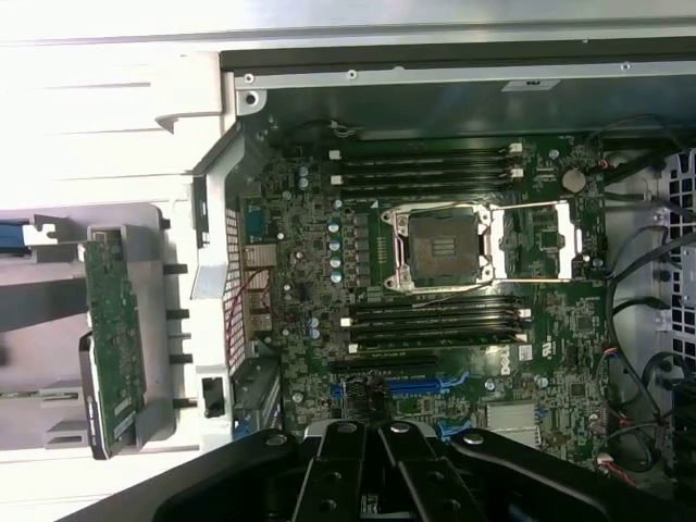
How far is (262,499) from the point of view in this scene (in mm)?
96

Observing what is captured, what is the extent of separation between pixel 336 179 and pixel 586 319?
0.25 metres

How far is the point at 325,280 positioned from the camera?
358 millimetres

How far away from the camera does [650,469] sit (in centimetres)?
36.5

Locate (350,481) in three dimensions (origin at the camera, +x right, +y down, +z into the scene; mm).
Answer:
(1, 42, 83)

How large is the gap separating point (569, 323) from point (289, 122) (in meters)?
0.28

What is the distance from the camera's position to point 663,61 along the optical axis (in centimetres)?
21.2

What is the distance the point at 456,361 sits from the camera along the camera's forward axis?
1.198ft

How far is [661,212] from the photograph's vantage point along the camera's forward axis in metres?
0.38

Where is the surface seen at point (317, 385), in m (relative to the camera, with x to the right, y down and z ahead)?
(-0.025, 0.101, 0.362)

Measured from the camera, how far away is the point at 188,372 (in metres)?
0.38

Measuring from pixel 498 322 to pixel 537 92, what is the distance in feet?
0.61

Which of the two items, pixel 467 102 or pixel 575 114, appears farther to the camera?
pixel 575 114

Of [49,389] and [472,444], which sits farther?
[49,389]

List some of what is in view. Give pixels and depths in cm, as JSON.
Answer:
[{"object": "gpu", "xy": [113, 326], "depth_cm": 31.4}, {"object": "motherboard", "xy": [436, 273], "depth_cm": 36.0}]

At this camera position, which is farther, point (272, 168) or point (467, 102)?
point (272, 168)

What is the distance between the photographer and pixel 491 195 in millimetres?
358

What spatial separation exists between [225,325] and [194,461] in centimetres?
12.3
